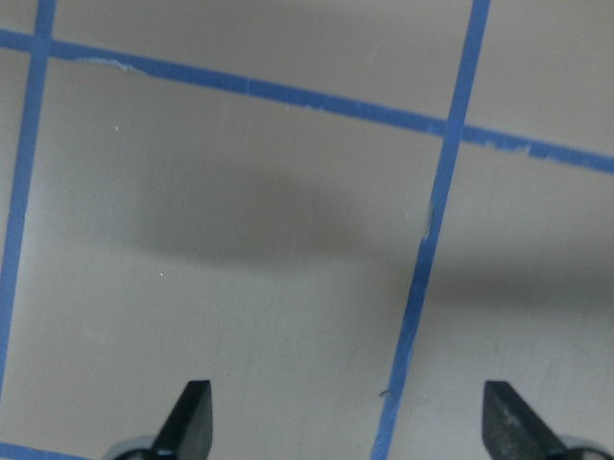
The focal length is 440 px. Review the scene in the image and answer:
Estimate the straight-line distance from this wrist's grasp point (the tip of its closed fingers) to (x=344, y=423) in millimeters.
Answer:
143

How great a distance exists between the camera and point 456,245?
0.276m

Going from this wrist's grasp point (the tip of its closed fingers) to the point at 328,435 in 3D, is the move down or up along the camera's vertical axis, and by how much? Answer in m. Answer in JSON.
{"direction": "down", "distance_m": 0.075}

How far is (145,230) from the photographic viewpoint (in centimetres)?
27.1

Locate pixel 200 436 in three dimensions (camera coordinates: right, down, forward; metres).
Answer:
(-0.033, 0.062, 0.131)

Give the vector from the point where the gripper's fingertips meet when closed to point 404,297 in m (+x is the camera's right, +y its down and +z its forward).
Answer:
(0.047, -0.016, 0.118)

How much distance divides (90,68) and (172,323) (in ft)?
0.527

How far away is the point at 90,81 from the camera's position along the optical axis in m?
0.262

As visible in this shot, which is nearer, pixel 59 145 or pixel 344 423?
pixel 59 145

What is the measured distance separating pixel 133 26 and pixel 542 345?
12.58 inches

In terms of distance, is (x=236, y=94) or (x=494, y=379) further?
(x=494, y=379)

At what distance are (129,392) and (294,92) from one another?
0.701 feet

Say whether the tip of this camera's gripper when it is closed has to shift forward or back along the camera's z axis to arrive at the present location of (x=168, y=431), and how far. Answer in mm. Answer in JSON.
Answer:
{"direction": "back", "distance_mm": 47}

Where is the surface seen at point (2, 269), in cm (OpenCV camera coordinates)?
(-18.9, 2.5, 27.0)

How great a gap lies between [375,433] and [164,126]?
0.768 ft

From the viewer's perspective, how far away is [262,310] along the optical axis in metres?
0.277

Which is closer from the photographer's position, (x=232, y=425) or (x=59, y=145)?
(x=59, y=145)

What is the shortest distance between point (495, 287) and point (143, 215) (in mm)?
223

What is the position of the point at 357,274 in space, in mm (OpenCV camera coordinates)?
(29, 28, 276)

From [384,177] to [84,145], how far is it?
0.594 ft

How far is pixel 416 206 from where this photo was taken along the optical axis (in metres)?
0.273

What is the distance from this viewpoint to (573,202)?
0.276m

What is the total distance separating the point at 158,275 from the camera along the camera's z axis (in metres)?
0.274

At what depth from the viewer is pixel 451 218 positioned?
0.274 metres

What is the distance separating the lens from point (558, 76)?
0.884 ft
